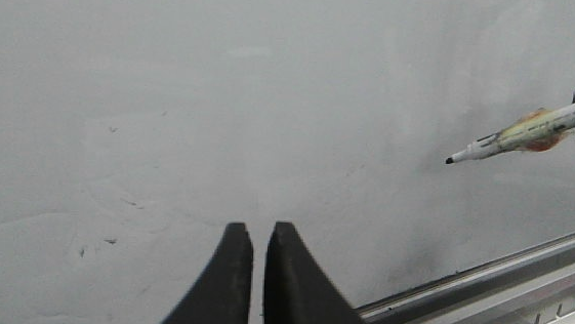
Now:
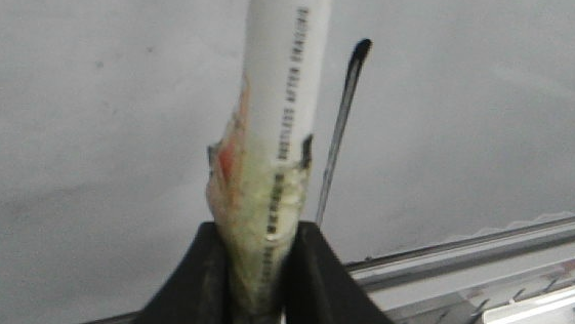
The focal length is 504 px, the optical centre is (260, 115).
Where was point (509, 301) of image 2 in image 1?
[556, 317]
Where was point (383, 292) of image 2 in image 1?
[470, 306]
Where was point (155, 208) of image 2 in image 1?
[357, 245]
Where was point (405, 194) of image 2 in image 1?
[464, 227]
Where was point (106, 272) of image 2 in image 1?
[338, 287]
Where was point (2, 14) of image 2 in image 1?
[315, 164]
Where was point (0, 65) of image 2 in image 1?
[313, 183]
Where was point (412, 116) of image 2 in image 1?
[456, 182]
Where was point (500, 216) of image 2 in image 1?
[520, 239]
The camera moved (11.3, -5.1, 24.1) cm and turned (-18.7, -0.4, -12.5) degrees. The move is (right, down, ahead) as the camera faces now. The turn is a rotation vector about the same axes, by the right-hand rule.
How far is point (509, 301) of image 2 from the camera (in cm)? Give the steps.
Match in image 1: (556, 317)
Lens distortion: small
Corrected for the turn = (556, 317) rotated by (18.7, 0.4, 12.5) degrees = (505, 197)
Shift in y = 197 - 301 = -104 px
Pixels from centre = 197 - 115 = 82 px
Depth = (focal length · move down - pixels from centre · move ahead) / shift = (504 · (-5.1) - 82 · 24.1) / (-104) = (-2570.4 - 1976.2) / (-104) = -4546.6 / (-104) = 43.7 cm
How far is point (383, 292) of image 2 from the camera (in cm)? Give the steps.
Match in image 1: (470, 306)
Lens distortion: small
Corrected for the turn = (470, 306) rotated by (18.7, 0.4, 12.5) degrees = (432, 172)
Shift in y = 172 - 292 = -120 px
Pixels from centre = 172 - 115 = 57 px
Depth = (focal length · move down - pixels from centre · move ahead) / shift = (504 · (-5.1) - 57 · 24.1) / (-120) = (-2570.4 - 1373.7) / (-120) = -3944.1 / (-120) = 32.9 cm
